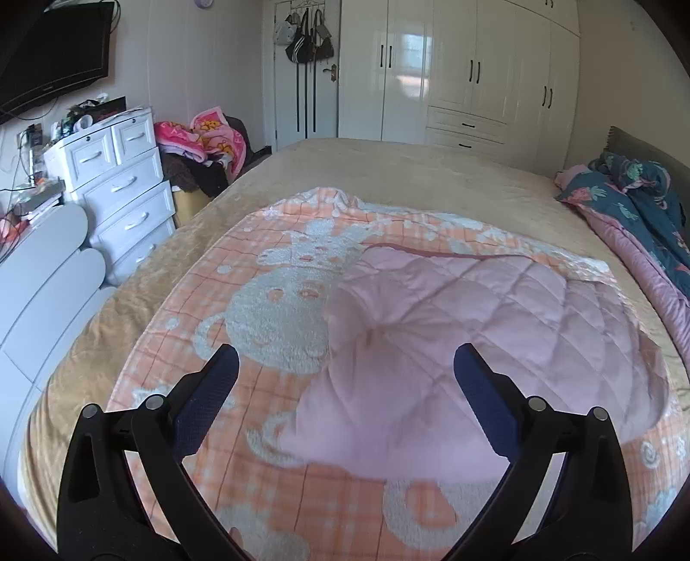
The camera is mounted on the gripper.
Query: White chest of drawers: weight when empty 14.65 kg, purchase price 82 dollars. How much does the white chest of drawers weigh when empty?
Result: The white chest of drawers weighs 14.65 kg when empty.
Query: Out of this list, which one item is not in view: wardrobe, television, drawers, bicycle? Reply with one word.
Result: Bicycle
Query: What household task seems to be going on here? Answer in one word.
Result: Folding
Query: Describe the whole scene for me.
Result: Two dark gripper jaws reach over a large bed in a bedroom, where a pink quilted item lies on an orange and white patterned blanket. White cabinets line the back wall, and a white chest of drawers stands on the left below a wall-mounted screen. More bedding is bunched up on the right side of the bed, and bags hang on the door at the back.
Query: checking depth order, the beige cover at pixel column 410, row 172 or the pink quilted garment at pixel column 475, row 310 nearer the camera?
Result: pink quilted garment
